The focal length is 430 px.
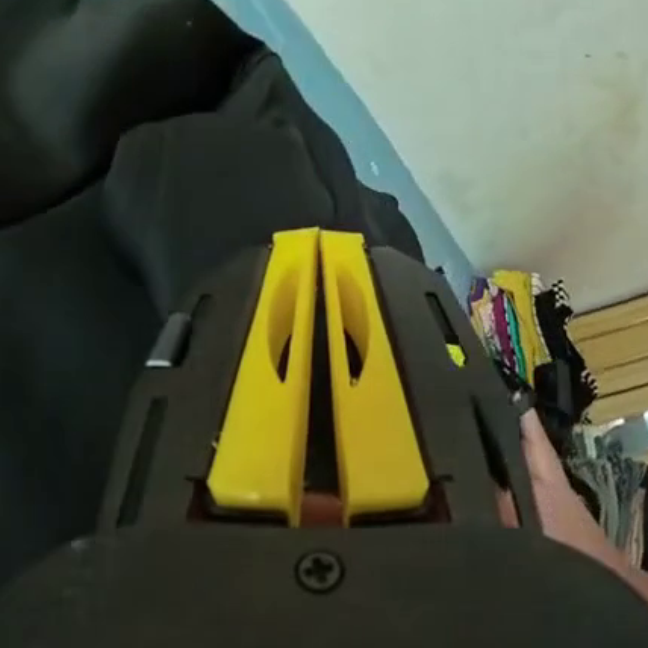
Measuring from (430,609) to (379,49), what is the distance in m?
0.73

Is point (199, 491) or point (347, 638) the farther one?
point (199, 491)

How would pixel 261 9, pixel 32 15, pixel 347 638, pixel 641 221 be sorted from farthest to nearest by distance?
pixel 641 221, pixel 261 9, pixel 32 15, pixel 347 638

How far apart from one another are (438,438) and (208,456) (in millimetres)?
40

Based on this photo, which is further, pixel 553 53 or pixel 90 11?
pixel 553 53

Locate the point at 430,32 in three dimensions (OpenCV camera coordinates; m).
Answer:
(0.176, -0.458, 0.565)

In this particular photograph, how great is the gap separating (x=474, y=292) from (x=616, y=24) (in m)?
0.69

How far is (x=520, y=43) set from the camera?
0.57 meters

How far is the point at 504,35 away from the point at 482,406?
73.0 centimetres

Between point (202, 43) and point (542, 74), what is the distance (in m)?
0.66

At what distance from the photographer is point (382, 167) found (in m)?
0.69

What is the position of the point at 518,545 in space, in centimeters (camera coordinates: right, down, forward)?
(2.7, 3.3, 5.4)

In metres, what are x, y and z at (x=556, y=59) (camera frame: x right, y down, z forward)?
(0.419, -0.449, 0.592)

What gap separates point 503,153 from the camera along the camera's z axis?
2.666 feet

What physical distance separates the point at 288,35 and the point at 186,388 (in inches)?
23.22

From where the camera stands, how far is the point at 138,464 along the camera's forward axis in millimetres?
70

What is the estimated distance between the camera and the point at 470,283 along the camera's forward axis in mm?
1107

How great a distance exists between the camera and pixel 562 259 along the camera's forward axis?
4.077ft

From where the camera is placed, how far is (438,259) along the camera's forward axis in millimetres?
869

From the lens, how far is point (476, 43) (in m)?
0.58

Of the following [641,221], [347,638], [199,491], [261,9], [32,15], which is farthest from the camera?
[641,221]

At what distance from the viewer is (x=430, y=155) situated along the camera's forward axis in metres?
0.81

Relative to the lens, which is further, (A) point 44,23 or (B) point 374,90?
(B) point 374,90
